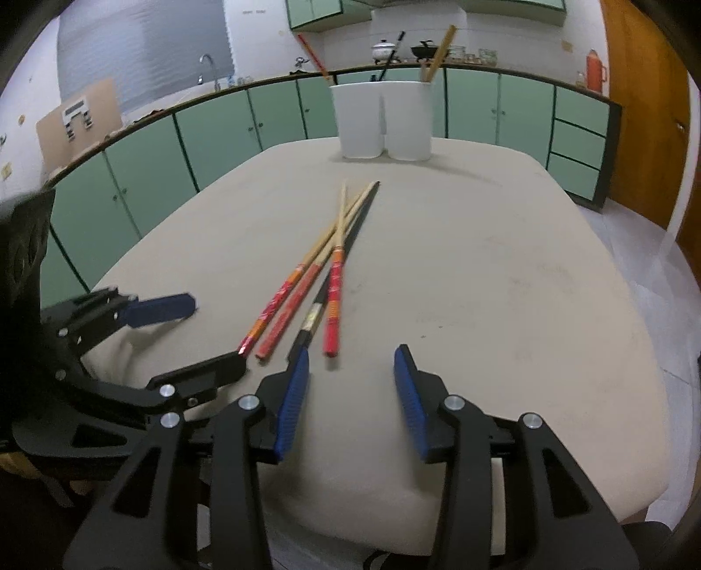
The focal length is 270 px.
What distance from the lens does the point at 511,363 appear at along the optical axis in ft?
0.400

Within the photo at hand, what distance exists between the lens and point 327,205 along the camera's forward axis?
0.885 ft

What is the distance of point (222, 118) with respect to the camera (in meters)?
1.211

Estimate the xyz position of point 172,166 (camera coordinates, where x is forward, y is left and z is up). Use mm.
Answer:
(1124, 982, 662)

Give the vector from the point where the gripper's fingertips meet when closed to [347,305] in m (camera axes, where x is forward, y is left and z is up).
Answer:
(0.037, 0.004, 0.026)

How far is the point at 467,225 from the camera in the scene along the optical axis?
220 millimetres

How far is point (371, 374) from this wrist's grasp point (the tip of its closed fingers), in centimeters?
1.1

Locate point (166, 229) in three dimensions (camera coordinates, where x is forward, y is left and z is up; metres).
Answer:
(0.304, 0.259, 0.082)

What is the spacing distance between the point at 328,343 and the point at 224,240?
0.174 metres

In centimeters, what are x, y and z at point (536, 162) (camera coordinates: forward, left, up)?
(36.3, -33.3, 22.6)

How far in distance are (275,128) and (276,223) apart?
5.530 ft

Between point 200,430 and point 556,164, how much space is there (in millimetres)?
1948

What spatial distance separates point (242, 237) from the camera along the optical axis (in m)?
0.245

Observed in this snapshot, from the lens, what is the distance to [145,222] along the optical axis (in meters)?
1.113

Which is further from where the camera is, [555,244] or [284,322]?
[555,244]

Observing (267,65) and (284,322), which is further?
(267,65)

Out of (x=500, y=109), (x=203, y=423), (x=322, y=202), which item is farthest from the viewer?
(x=500, y=109)

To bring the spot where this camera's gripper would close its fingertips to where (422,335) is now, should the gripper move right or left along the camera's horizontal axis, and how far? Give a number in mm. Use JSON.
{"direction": "right", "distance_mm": 38}

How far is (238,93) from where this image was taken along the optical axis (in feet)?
3.927

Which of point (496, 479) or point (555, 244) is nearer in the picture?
point (496, 479)

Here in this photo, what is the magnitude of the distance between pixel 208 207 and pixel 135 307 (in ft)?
0.766

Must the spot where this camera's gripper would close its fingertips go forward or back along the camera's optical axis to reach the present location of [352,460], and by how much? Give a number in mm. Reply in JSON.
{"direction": "back", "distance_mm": 29}

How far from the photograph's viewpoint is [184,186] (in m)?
1.236

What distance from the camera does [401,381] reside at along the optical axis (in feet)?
0.368

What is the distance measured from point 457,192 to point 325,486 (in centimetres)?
28.9

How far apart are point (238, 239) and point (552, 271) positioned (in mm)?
279

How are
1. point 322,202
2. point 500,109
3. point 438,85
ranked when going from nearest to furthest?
1. point 322,202
2. point 500,109
3. point 438,85
